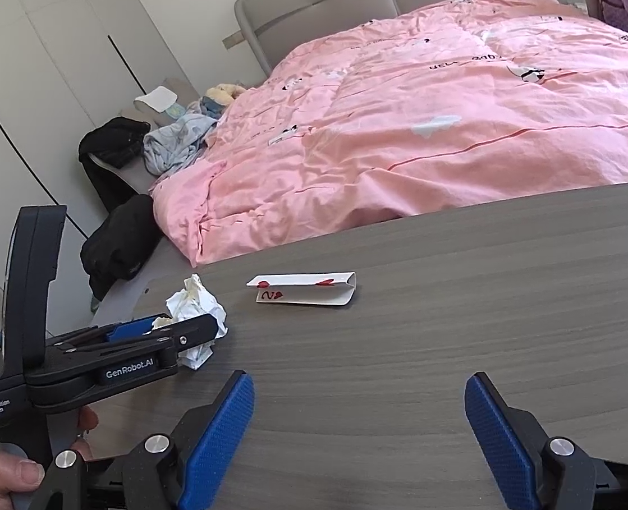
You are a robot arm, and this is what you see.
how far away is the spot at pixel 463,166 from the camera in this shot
The camera is 15.9 inches from the spot at pixel 463,166.

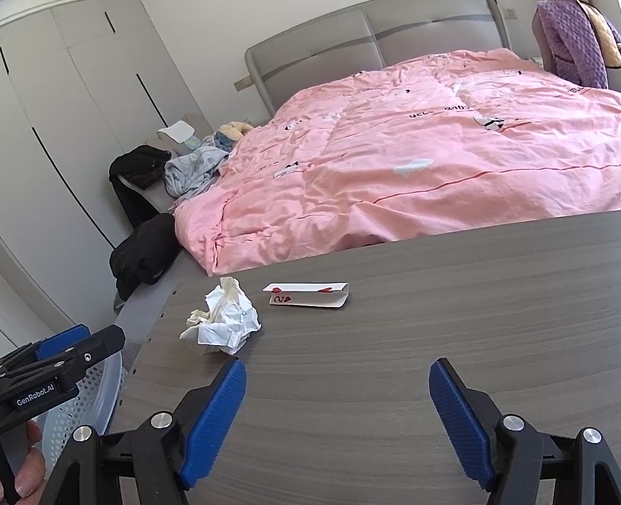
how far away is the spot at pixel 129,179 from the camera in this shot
The camera is 57.1 inches from the spot at pixel 129,179.

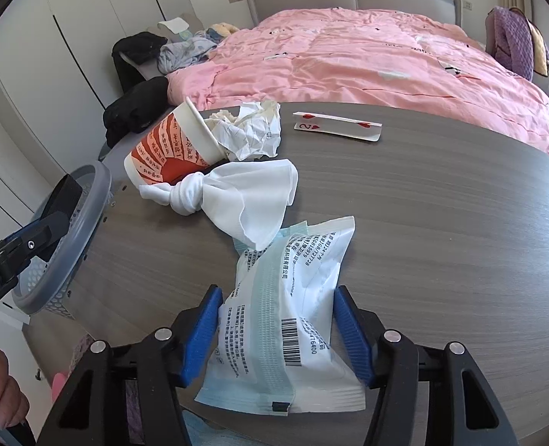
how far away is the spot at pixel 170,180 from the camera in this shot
The camera is 7.3 inches from the spot at pixel 170,180.

